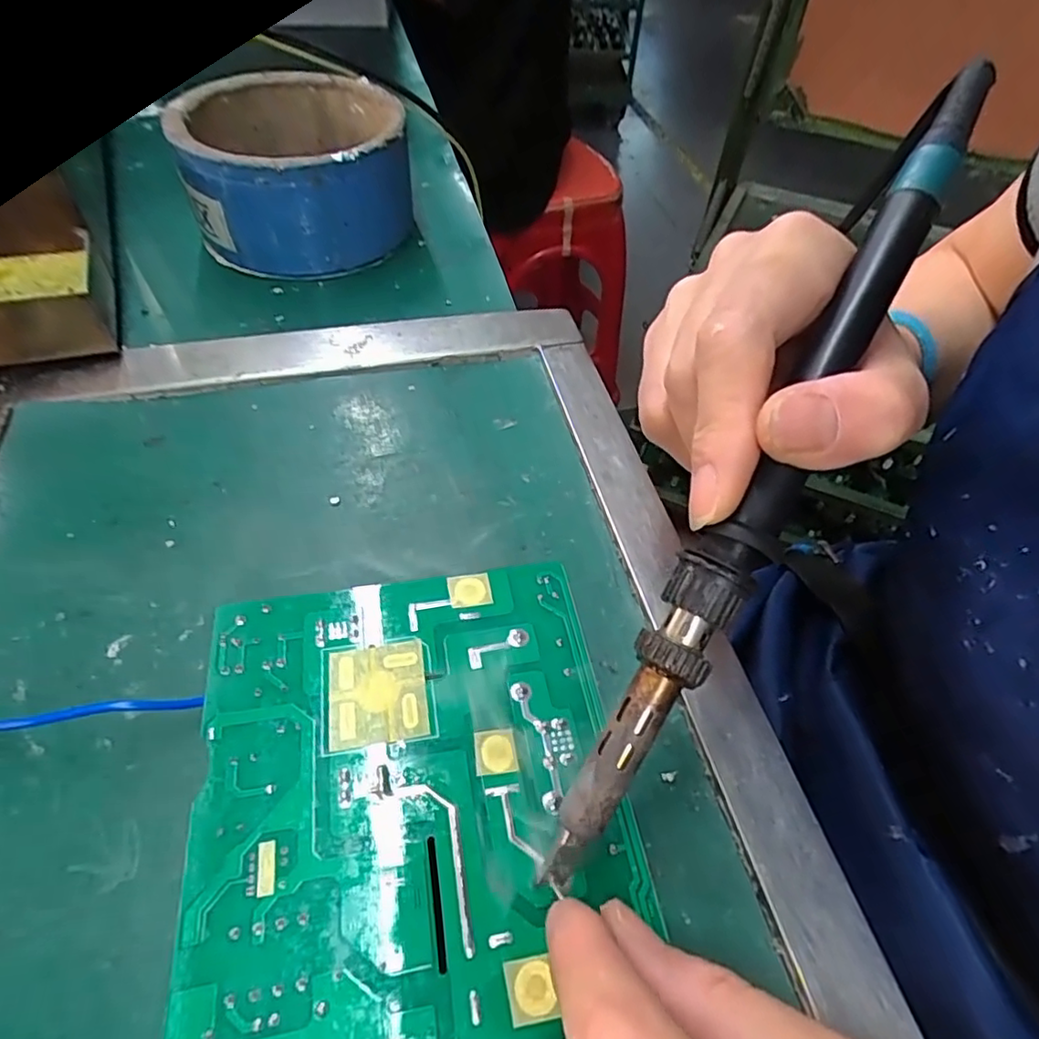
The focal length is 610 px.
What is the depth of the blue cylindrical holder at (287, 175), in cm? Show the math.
Edges: (177, 171), (410, 171)
Physical size ≈ 13.1 cm
Apparent size = 410 - 177 = 233 px
Distance = focal length · physical size / apparent size = 610 · 13.1 / 233 = 34.3 cm
